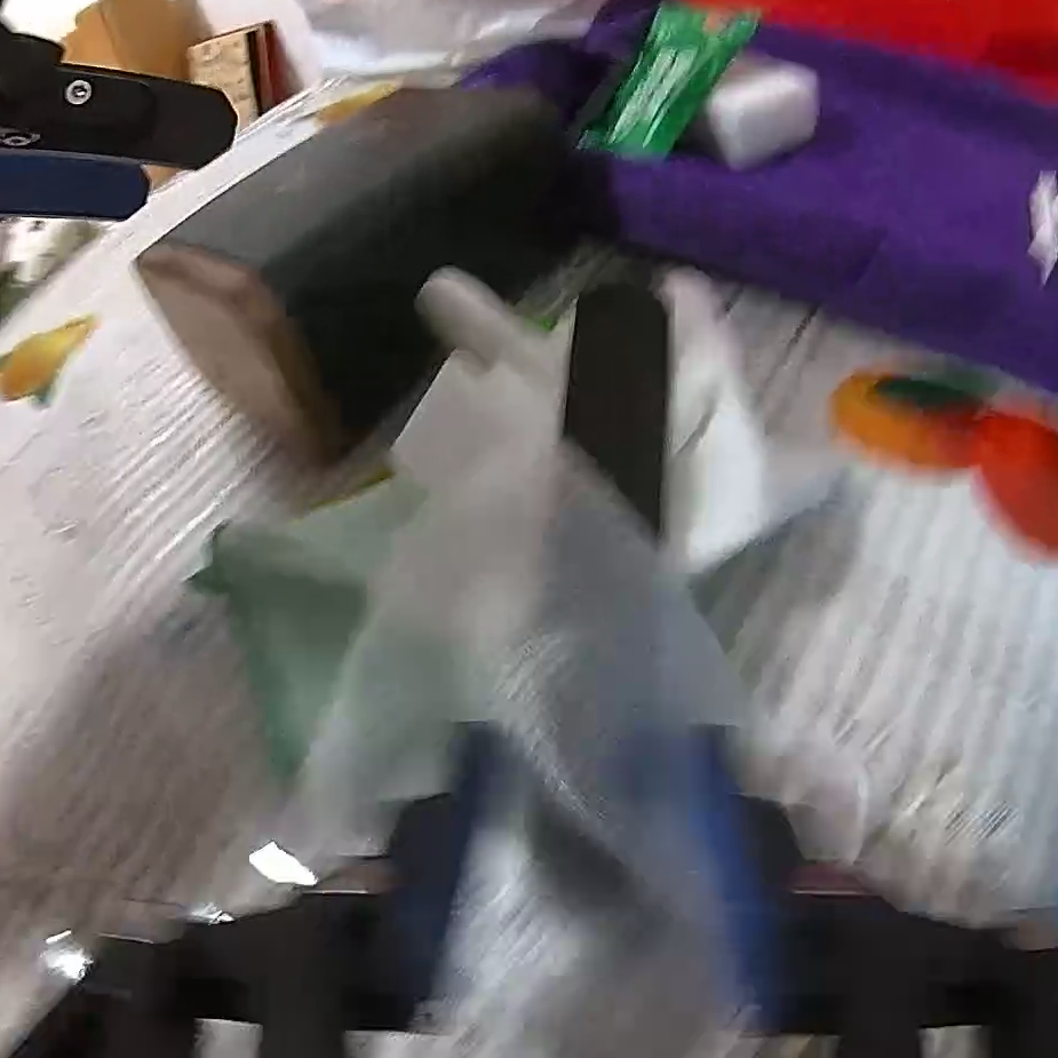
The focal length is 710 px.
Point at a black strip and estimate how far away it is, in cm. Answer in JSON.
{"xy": [620, 394], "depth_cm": 13.3}
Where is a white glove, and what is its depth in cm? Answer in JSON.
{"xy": [511, 348], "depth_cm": 14.2}
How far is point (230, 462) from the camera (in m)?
0.196
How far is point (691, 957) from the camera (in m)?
0.115
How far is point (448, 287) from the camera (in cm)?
15.6
